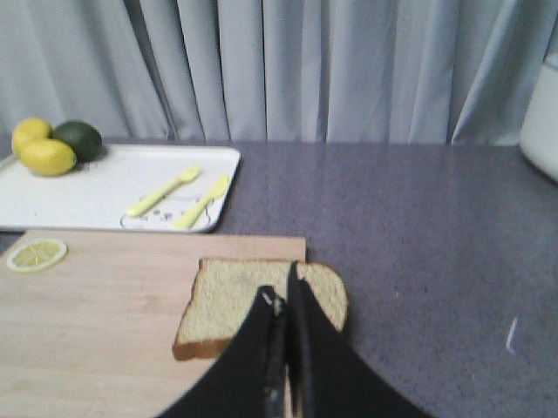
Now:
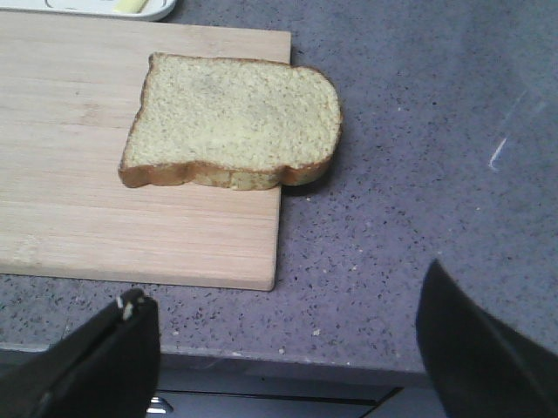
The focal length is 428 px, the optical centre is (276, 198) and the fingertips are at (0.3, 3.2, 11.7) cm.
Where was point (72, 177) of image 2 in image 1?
[134, 353]
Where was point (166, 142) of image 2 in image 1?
[210, 323]
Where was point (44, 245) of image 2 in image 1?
[108, 409]
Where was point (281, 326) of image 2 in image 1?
out of view
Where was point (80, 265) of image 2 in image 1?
out of view
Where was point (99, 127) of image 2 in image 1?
[157, 313]
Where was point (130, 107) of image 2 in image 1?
[182, 297]
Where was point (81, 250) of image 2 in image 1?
[137, 413]
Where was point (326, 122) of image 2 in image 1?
[335, 304]
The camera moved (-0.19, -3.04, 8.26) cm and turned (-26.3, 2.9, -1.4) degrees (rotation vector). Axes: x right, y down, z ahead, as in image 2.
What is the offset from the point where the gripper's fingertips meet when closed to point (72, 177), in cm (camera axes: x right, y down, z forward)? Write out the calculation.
Same point in image 1: (134, 353)
Lens distortion: small
With the camera's turn undone = (134, 353) rotated by (26.3, -2.9, 1.4) degrees = (116, 147)
Shift in x = 116 - 72 = 44 px
Pixels from centre = 116 - 276 = -160 px
Depth = (focal length · move right - pixels from centre · move ahead) / shift = (428 · (-0.19) - (-160) · 8.26) / 44 = (-81.32 - (-1321.6)) / 44 = 1240.28 / 44 = 28.2 cm
Right of the camera = (x - centre x) · depth / focal length = (72 - 276) · 28.2 / 428 = -13.4 cm
Down from the camera = (y - centre y) · depth / focal length = (177 - 198) · 28.2 / 428 = -1.4 cm
Offset = (right, down, depth) - fingertips = (-13.4, -1.4, 28.2) - (0.3, 3.2, 11.7) = (-13.7, -4.6, 16.5) cm
Would closing now pinch that exact spot? no
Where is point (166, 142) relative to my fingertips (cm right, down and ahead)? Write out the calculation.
Same point in image 1: (210, 323)
Lens distortion: small
With the camera's turn undone = (210, 323) rotated by (26.3, -2.9, 1.4) degrees = (189, 121)
Shift in x = 189 - 166 = 23 px
Pixels from centre = 189 - 276 = -87 px
Depth = (focal length · move right - pixels from centre · move ahead) / shift = (428 · (-0.19) - (-87) · 8.26) / 23 = (-81.32 - (-718.62)) / 23 = 637.3 / 23 = 27.7 cm
Right of the camera = (x - centre x) · depth / focal length = (166 - 276) · 27.7 / 428 = -7.1 cm
Down from the camera = (y - centre y) · depth / focal length = (142 - 198) · 27.7 / 428 = -3.6 cm
Offset = (right, down, depth) - fingertips = (-7.1, -3.6, 27.7) - (0.3, 3.2, 11.7) = (-7.4, -6.8, 16.0) cm
Would closing now pinch that exact spot? no
